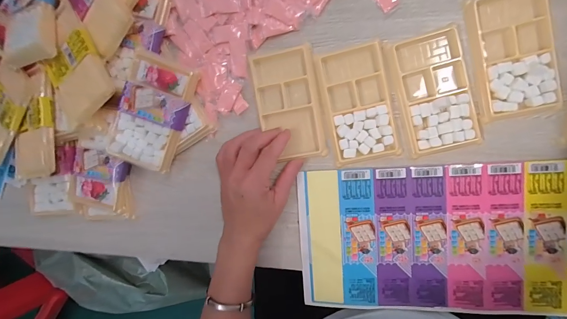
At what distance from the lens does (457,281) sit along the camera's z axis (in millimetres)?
331

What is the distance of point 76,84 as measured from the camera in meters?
0.337

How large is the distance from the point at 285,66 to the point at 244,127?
9.1 cm

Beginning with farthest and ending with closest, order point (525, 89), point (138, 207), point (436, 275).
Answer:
point (138, 207) → point (436, 275) → point (525, 89)

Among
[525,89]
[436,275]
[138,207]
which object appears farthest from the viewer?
[138,207]

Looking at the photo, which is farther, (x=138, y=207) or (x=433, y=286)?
(x=138, y=207)

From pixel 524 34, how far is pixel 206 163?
402 mm

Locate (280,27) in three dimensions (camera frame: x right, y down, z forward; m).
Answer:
(-0.004, -0.158, 0.338)

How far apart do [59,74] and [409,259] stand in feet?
1.598

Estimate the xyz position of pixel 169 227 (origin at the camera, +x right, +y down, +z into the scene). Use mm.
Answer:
(-167, 100, 410)

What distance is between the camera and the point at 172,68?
1.114ft

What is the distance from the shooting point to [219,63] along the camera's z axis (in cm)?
35.2

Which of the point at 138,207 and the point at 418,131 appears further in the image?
the point at 138,207

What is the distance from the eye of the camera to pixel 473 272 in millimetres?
327

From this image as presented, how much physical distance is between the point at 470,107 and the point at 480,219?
0.127 metres

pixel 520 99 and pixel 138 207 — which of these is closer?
pixel 520 99

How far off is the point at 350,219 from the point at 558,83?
0.259 meters

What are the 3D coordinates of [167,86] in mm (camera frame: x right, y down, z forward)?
(-138, -87, 334)

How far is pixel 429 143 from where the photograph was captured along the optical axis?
0.320 metres

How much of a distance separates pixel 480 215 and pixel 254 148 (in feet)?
0.878

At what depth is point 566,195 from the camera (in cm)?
30.4

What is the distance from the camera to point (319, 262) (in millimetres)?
353

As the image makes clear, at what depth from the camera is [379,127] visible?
12.90 inches
